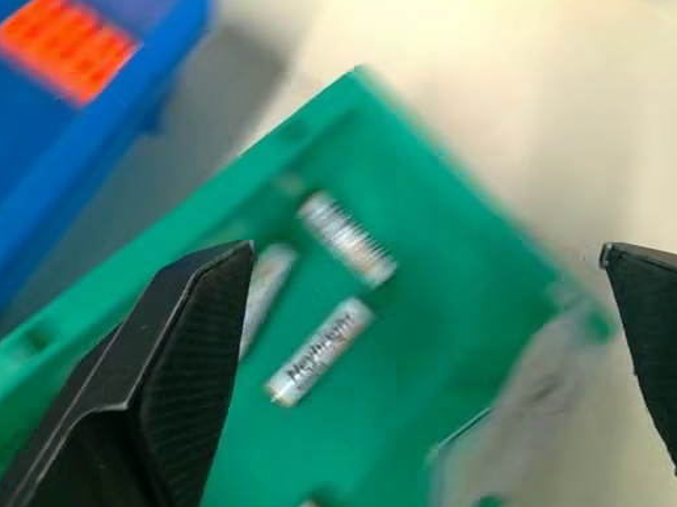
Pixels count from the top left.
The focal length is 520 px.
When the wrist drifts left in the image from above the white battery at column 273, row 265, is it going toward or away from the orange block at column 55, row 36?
Toward
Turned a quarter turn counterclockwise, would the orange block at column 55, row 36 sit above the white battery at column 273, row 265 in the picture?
No
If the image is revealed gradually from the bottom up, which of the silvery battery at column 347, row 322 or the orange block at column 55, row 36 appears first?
The silvery battery
